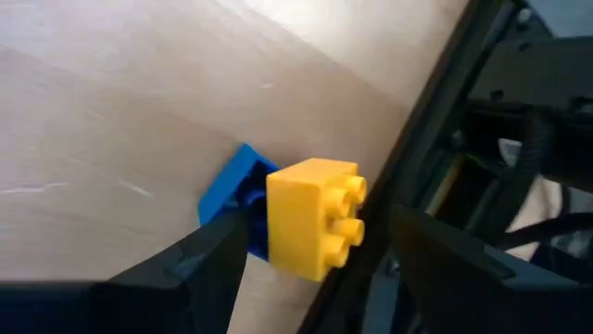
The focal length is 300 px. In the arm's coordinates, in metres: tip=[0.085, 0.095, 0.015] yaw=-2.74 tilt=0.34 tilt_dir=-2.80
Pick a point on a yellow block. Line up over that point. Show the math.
Yellow block: at (315, 215)
Where the gripper would land: (326, 218)
Gap right in the picture: about -0.011 m
Gap up in the picture: about 0.012 m
Picture right, in the arm's axes = (cos(yaw), sin(yaw)) = (cos(-2.74), sin(-2.74)) = (-0.920, -0.391)
Picture up, in the arm's axes = (-sin(yaw), cos(yaw)) = (0.391, -0.920)
Move = gap right * picture right + gap up * picture up = -0.011 * (-0.920, -0.391) + 0.012 * (0.391, -0.920) = (0.015, -0.007) m
Goal = tip + move = (0.085, 0.095) + (0.015, -0.007) = (0.100, 0.088) m
Distance to move = sqrt(0.015^2 + (-0.007)^2) = 0.017 m
Lined up to begin with (within 0.02 m)? 0.017 < 0.02, so yes
